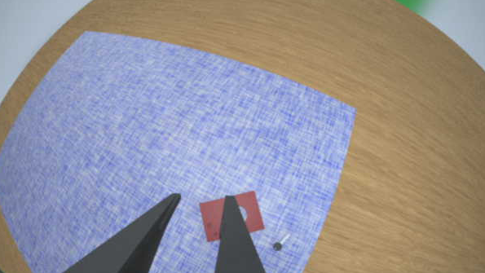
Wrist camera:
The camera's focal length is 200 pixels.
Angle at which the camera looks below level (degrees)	64
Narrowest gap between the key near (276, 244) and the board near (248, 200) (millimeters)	36
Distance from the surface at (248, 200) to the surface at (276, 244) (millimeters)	106
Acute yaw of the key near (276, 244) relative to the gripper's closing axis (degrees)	52
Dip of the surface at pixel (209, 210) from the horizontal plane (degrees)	0
